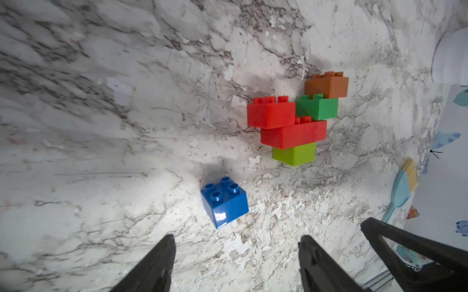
Q: Two claims: the lime green brick @ (298, 155) is to the left of the blue brick @ (223, 196), or the lime green brick @ (298, 155) is to the right of the blue brick @ (223, 196), from the camera's view. Which direction appears in the true claim: right or left?
A: right
Q: If a spotlight sweeping sideways lit the blue brick @ (223, 196) first and then the lime green brick @ (298, 155), which way was it moving, right or left?
A: right
